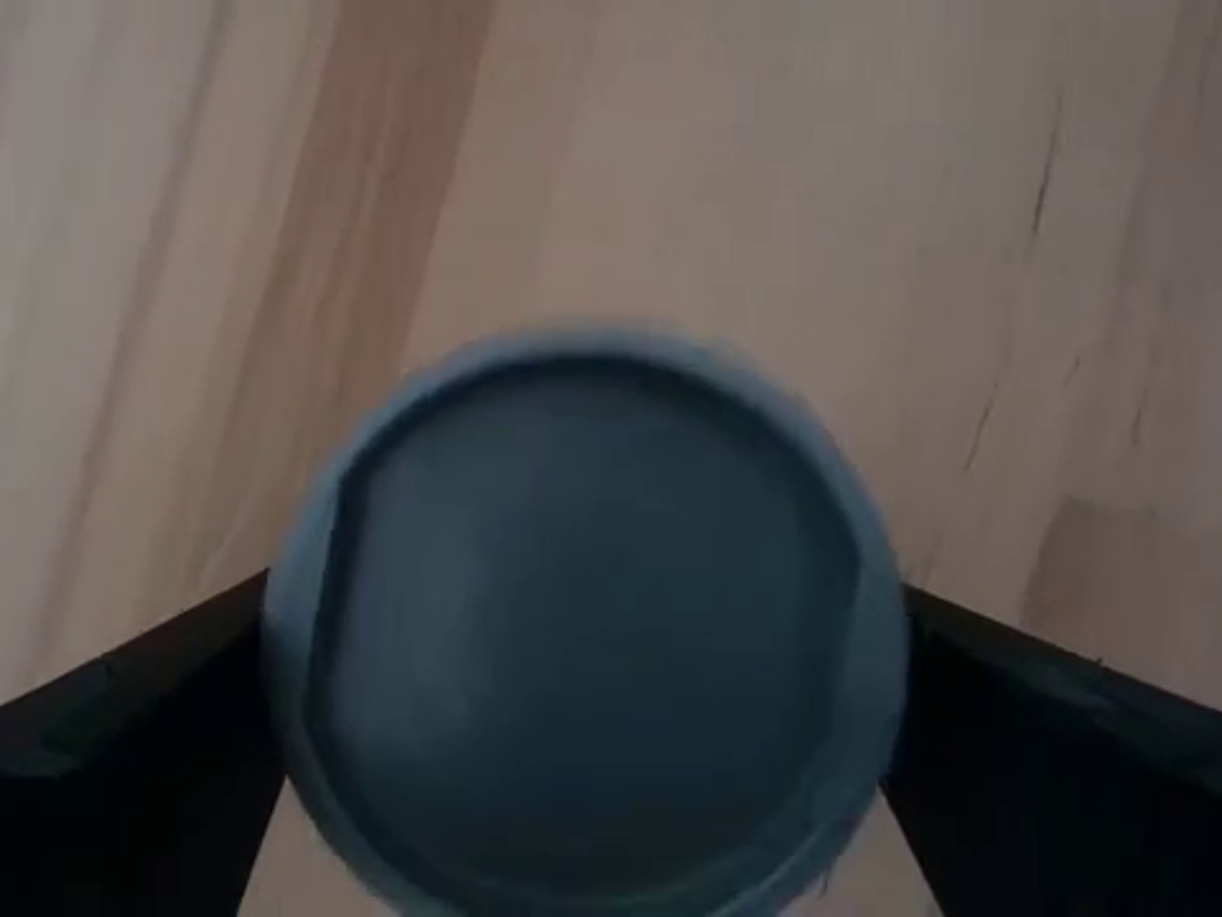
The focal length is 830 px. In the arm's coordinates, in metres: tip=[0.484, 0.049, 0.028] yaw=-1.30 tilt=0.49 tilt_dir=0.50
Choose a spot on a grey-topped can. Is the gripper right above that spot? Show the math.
Grey-topped can: pixel (584, 620)
Spot straight below the gripper: (590, 610)
Gap right in the image ≈ 0.000 m
Gap up in the image ≈ 0.000 m
Image right, in the arm's axes = (cos(yaw), sin(yaw)) = (cos(-1.30), sin(-1.30)) = (0.267, -0.964)
Image up, in the arm's axes = (-sin(yaw), cos(yaw)) = (0.964, 0.267)
Move = gap right × image right + gap up × image up = 0.000 × (0.267, -0.964) + 0.000 × (0.964, 0.267) = (0.000, 0.000) m
Target = tip + move = (0.484, 0.049) + (0.000, 0.000) = (0.484, 0.049) m
Length of the move = √(0.000² + 0.000²) = 0.000 m
Lined up (within 0.02 m)? 0.000 < 0.02, so yes
